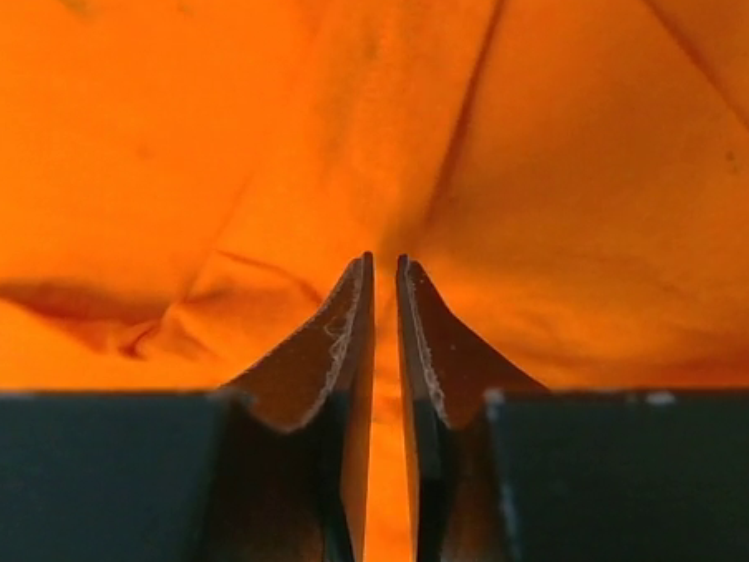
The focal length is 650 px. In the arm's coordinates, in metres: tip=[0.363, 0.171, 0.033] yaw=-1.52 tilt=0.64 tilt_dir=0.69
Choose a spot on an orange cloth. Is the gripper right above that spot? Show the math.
Orange cloth: at (579, 47)
Going straight down, the gripper lands at: (384, 276)
Gap right in the picture ≈ 0.037 m
Gap up in the picture ≈ 0.052 m
Picture right, in the arm's axes = (cos(yaw), sin(yaw)) = (cos(-1.52), sin(-1.52)) = (0.051, -0.999)
Picture up, in the arm's axes = (-sin(yaw), cos(yaw)) = (0.999, 0.051)
Move = gap right × picture right + gap up × picture up = 0.037 × (0.051, -0.999) + 0.052 × (0.999, 0.051) = (0.054, -0.034) m
Target = tip + move = (0.363, 0.171) + (0.054, -0.034) = (0.417, 0.137) m
Distance to move = √(0.054² + (-0.034)²) = 0.064 m
Lined up (within 0.02 m)? 0.064 ≥ 0.02, so no
